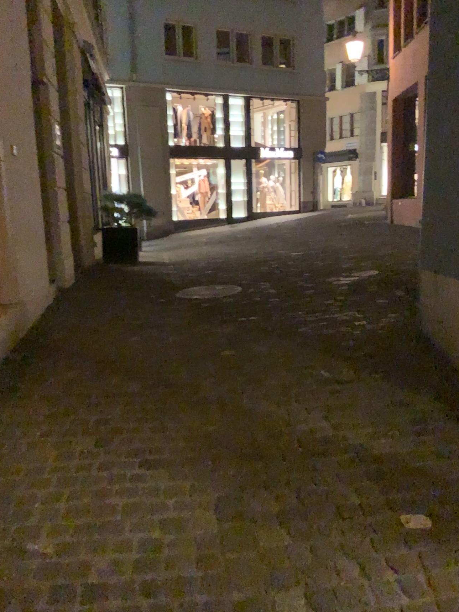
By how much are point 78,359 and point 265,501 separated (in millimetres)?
1893

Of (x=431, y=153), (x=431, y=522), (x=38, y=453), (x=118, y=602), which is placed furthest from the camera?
(x=431, y=153)

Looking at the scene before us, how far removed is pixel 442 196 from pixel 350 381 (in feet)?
4.33

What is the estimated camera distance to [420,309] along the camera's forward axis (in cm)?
391

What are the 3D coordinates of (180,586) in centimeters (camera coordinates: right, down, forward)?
(-16, 90, 185)

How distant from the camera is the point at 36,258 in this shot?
15.6ft

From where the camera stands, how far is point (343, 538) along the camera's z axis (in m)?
2.05

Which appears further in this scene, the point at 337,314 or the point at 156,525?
the point at 337,314

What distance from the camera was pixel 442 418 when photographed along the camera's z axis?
2879 millimetres

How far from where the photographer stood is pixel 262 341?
407cm

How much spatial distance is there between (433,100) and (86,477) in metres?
2.91

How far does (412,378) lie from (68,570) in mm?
2189

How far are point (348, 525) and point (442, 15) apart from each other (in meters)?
2.88

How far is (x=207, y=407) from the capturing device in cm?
308

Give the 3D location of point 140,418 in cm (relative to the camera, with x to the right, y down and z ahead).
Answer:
(-46, 58, 296)

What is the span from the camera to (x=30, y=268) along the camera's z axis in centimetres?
462

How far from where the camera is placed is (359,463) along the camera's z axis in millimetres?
2510

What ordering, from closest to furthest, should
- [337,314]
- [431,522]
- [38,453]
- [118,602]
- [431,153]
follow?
[118,602] < [431,522] < [38,453] < [431,153] < [337,314]

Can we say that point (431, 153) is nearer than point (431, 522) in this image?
No

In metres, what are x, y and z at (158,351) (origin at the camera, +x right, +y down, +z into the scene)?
(-0.49, 0.31, 3.92)

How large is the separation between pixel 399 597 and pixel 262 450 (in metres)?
0.97

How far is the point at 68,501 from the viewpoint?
2258 millimetres
